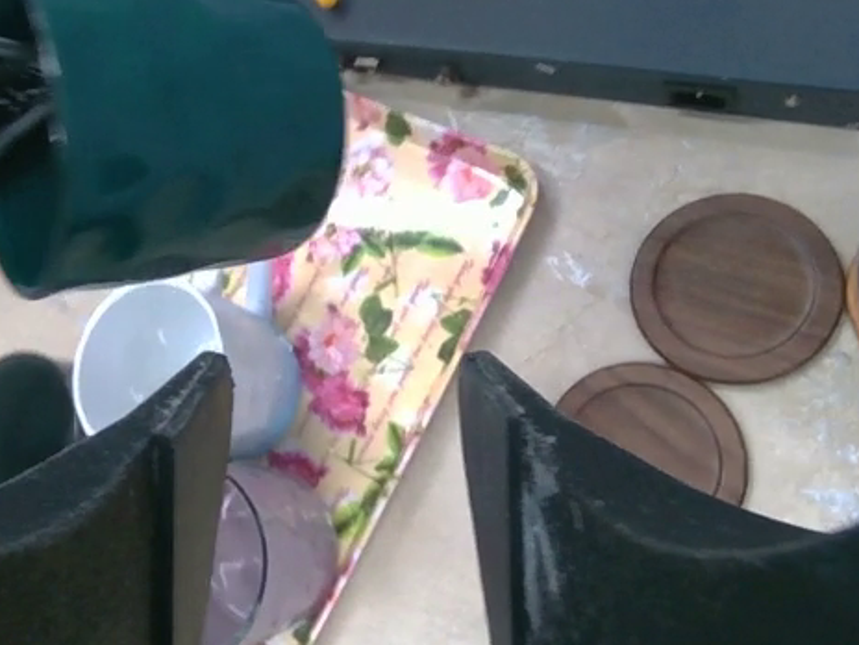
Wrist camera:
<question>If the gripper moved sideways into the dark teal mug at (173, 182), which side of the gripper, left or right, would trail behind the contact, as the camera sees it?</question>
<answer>Right</answer>
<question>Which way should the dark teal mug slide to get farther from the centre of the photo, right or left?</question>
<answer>Left</answer>
